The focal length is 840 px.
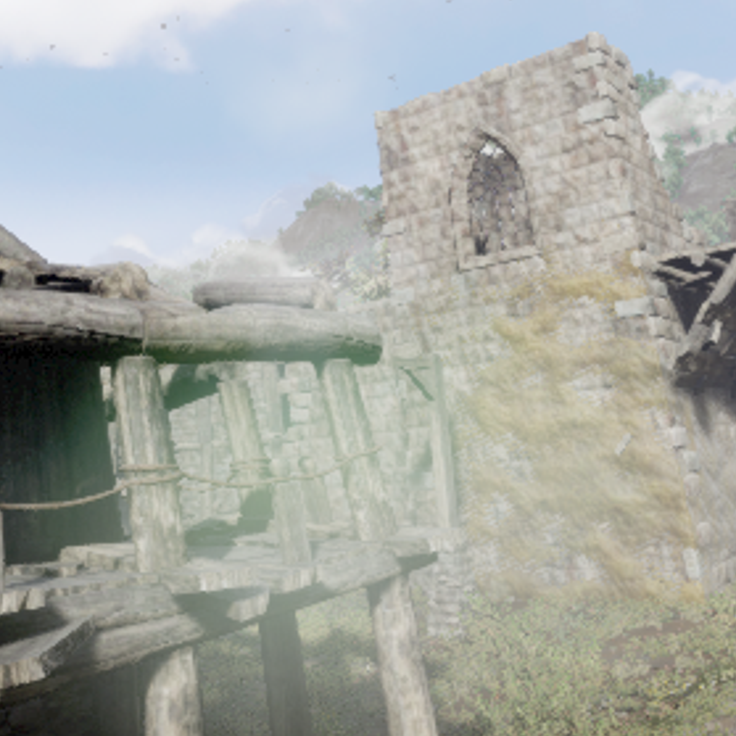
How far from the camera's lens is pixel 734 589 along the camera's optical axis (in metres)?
17.6

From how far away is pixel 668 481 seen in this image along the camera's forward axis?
16.9 meters

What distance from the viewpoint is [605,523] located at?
17.7m

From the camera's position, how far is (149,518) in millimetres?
7384

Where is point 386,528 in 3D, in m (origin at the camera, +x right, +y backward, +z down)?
(0.16, -8.96, 1.49)

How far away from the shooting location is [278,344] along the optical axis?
340 inches

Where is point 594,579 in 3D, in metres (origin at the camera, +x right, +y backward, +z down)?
(4.29, -17.81, 3.79)

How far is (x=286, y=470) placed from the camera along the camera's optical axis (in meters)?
8.31

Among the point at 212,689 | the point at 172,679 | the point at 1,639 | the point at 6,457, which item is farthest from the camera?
the point at 212,689

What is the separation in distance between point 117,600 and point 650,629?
1123 centimetres

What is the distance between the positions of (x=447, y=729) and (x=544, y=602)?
5.88 meters

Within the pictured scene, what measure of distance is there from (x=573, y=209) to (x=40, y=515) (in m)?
12.8

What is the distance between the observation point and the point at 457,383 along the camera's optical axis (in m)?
19.7

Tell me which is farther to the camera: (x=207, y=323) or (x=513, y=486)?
(x=513, y=486)

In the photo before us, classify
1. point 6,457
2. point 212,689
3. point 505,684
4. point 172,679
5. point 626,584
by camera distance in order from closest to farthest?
point 172,679
point 6,457
point 505,684
point 212,689
point 626,584

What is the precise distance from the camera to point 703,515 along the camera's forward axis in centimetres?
1736

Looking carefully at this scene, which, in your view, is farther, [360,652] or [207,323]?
[360,652]

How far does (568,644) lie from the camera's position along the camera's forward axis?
14799 millimetres

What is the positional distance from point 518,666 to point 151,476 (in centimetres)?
877

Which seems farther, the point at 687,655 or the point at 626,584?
the point at 626,584

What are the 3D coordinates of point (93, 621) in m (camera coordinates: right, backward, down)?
(-2.06, -6.75, 1.81)

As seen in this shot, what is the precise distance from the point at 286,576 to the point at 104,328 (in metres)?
2.59

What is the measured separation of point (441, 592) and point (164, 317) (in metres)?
11.3
